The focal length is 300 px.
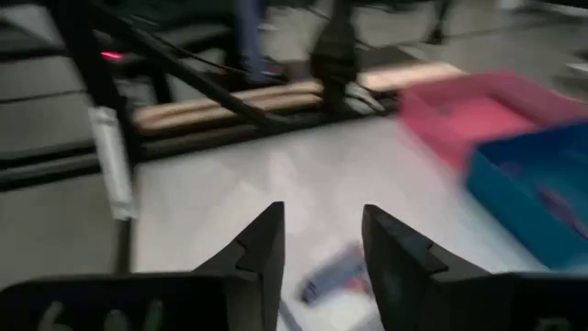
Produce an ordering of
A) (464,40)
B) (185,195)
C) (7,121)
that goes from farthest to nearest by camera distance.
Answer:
1. (464,40)
2. (7,121)
3. (185,195)

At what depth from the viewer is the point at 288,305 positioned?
317 millimetres

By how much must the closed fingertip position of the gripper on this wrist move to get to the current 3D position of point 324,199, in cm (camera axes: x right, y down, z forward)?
(2.9, 3.0, 32.3)

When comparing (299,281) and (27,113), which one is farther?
(27,113)

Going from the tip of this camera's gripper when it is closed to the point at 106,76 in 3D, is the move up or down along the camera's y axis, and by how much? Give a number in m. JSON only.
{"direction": "up", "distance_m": 0.134}

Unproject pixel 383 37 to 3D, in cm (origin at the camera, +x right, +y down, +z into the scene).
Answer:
(97.6, -147.3, 336.4)

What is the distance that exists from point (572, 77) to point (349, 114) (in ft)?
10.22

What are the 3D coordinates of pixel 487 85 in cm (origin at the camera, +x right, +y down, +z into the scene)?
(39.9, -17.2, 61.9)

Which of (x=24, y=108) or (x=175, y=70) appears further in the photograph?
(x=24, y=108)

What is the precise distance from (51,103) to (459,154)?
2706 millimetres

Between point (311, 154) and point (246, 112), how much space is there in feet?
0.42

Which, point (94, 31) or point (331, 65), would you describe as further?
point (331, 65)

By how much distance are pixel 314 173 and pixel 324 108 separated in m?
0.15

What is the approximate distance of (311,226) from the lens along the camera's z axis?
1.302ft

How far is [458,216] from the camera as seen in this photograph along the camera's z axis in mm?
412

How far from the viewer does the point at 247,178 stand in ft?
1.51

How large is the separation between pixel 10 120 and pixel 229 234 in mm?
2448

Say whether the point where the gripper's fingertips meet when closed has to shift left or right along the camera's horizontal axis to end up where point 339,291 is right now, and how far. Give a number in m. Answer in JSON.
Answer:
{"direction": "right", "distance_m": 0.036}

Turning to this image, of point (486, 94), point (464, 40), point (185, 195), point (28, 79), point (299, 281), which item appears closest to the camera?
point (299, 281)

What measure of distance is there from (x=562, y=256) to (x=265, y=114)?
435 millimetres

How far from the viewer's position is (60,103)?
215.8 centimetres

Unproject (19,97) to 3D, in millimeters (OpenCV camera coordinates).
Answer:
(-2076, -521, 2197)

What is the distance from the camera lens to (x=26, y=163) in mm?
460

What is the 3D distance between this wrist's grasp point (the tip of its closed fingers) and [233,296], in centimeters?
7.3

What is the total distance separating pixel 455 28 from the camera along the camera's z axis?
3592 millimetres

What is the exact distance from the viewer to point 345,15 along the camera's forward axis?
0.47 m

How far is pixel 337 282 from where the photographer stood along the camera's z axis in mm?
334
